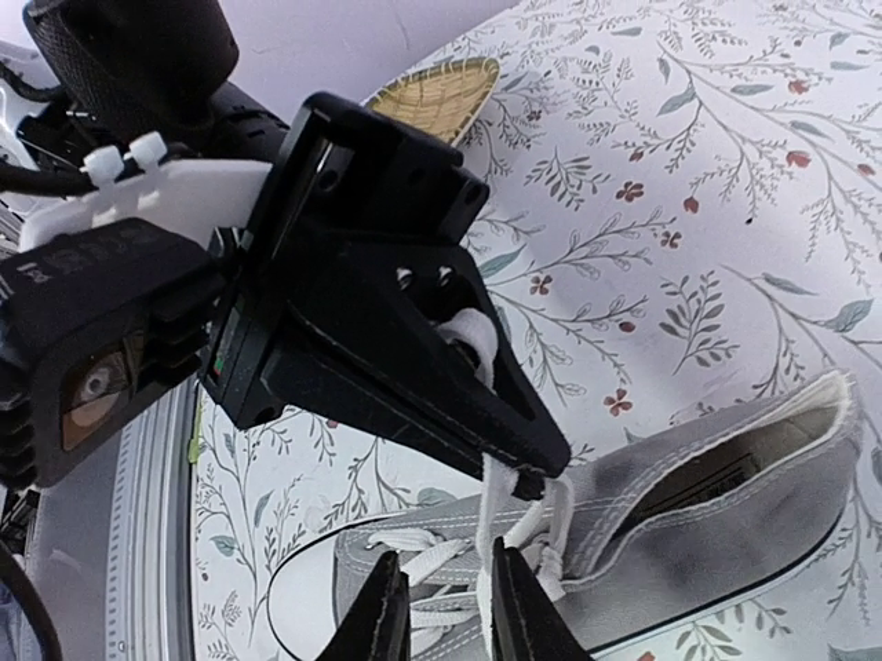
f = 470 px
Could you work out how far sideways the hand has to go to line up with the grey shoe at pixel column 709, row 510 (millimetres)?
78mm to the right
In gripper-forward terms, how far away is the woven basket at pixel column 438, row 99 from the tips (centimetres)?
39.5cm
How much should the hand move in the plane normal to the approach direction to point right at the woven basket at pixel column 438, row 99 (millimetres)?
4mm to the left / 108mm up
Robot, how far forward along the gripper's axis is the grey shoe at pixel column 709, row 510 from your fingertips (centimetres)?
2.1cm
